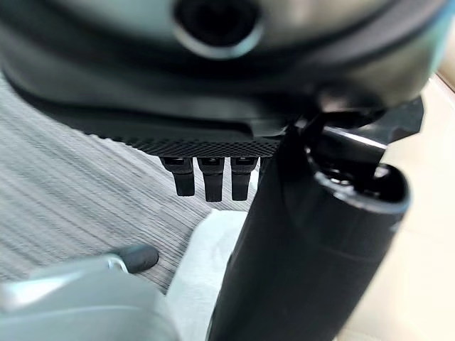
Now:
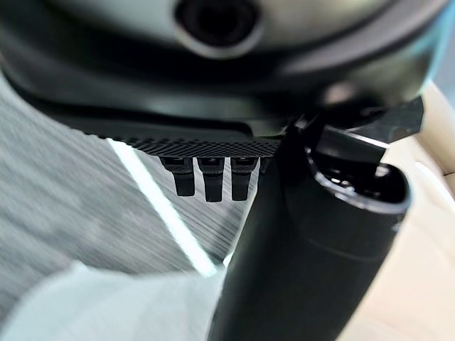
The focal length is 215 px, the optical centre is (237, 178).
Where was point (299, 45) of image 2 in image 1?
on the gripper
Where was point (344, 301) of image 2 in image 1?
on the gripper
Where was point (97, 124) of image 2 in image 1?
on the gripper
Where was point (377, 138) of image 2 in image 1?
on the gripper
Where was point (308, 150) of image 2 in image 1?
on the gripper
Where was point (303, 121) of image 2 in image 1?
on the gripper
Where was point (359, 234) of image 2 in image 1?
on the gripper
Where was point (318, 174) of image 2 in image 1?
on the gripper
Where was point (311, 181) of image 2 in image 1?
on the gripper
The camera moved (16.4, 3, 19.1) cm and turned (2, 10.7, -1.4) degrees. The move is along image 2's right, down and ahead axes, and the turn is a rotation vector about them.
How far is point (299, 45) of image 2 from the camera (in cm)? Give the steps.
Match in image 1: it moves with the camera, so can't triangulate
Depth: about 4.2 cm
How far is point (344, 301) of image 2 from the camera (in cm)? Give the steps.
Match in image 1: it moves with the camera, so can't triangulate
Depth: about 6.4 cm
